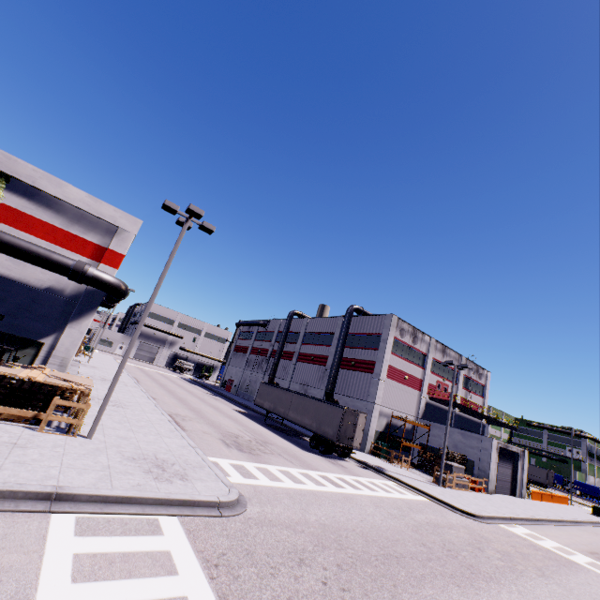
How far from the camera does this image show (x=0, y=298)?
1512 cm

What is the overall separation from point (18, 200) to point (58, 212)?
1.70 m

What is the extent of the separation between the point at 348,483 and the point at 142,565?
45.5ft

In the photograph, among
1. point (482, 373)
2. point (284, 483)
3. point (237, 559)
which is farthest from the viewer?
point (482, 373)

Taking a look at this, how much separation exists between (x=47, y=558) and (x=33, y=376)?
7117mm

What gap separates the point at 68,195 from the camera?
663 inches

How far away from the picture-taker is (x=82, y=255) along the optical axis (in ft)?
56.4

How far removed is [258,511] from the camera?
32.9 ft

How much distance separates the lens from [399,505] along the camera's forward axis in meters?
15.9

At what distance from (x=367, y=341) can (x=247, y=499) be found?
89.2 ft

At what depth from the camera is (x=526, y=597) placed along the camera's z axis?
9664 millimetres

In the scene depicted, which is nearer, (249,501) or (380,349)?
(249,501)

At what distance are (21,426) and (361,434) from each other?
21.6m

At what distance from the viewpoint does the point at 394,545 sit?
10.6 metres

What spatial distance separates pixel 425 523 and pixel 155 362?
79.0 meters

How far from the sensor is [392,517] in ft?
44.8

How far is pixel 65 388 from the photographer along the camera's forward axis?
45.6 ft

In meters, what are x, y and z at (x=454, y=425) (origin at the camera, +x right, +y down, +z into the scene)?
(20.42, 16.57, 39.72)

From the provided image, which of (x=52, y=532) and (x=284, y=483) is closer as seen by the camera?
(x=52, y=532)

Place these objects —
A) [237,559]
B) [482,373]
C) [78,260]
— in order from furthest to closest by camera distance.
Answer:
[482,373]
[78,260]
[237,559]

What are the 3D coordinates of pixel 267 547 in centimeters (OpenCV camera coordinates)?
(-86, 660, 798)

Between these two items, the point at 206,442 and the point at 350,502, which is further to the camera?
the point at 206,442

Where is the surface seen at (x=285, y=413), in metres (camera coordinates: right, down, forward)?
(-1.45, 11.40, 30.02)
